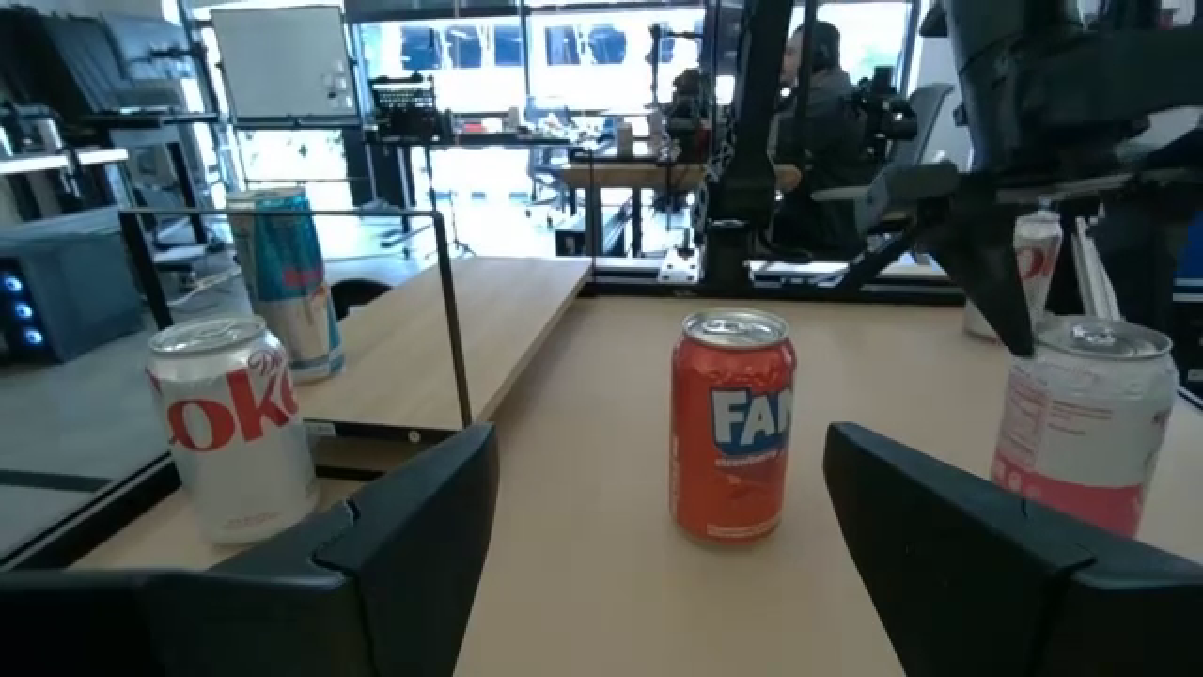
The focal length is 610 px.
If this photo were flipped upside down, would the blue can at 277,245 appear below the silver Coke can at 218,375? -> yes
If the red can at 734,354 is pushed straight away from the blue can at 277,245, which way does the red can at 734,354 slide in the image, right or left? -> right
